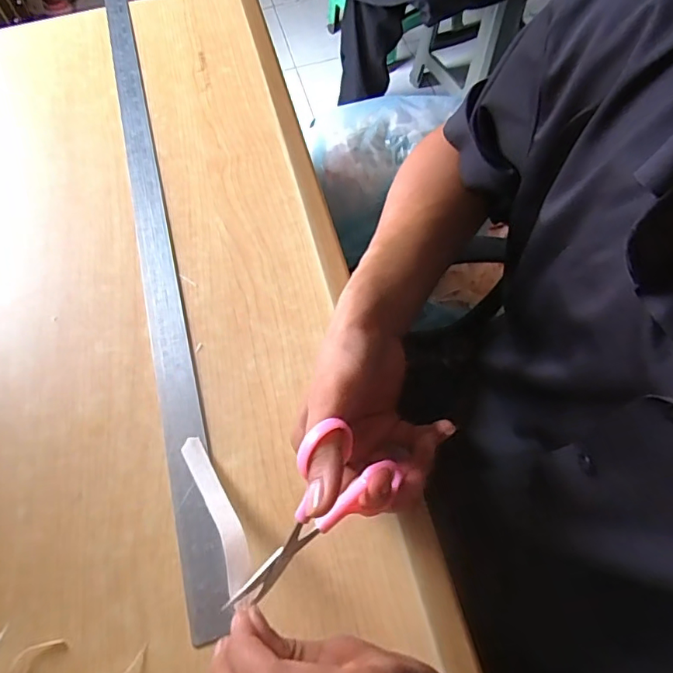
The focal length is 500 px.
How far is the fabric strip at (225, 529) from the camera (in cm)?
31.0
